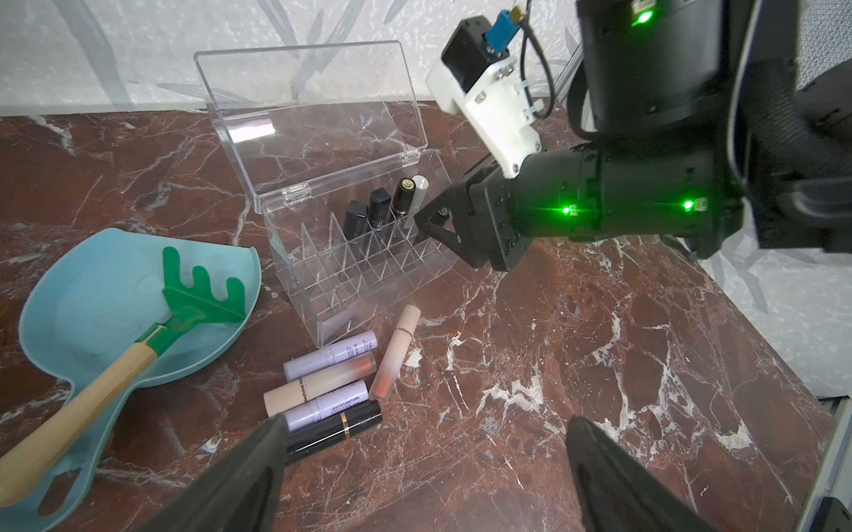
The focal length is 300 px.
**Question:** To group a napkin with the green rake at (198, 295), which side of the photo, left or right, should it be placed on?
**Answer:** Left.

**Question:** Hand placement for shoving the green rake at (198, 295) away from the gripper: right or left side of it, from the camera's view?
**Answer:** Right.

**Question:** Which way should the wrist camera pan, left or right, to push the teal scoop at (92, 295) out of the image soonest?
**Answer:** Right.

